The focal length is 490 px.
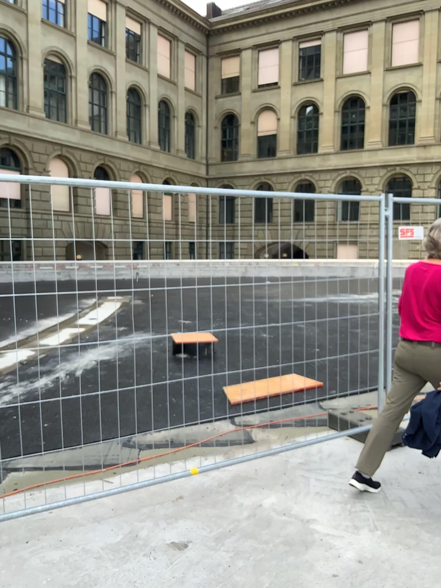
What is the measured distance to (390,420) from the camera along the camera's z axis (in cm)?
306

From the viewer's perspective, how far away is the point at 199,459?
145 inches

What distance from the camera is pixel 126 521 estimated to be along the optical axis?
9.36ft

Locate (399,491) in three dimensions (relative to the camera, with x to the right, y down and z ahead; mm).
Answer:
(1138, 1272, 3152)

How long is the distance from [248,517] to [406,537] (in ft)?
2.86

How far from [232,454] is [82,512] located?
1.22 meters

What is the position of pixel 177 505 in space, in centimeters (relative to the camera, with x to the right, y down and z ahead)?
(-27, 130, 302)

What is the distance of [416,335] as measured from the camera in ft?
10.1

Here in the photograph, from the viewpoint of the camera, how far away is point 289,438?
407cm

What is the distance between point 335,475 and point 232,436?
39.5 inches

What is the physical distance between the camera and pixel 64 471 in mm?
3523

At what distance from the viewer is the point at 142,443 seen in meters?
3.93

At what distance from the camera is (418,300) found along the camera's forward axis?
3.07m

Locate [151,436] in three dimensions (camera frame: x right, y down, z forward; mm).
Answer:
(-572, 1180, 4043)

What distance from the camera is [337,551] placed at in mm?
2553
